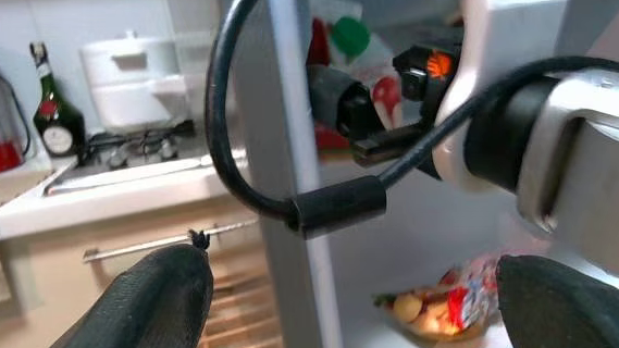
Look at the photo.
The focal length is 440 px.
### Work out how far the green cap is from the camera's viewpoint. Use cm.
31.7 centimetres

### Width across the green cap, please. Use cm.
2.8 centimetres

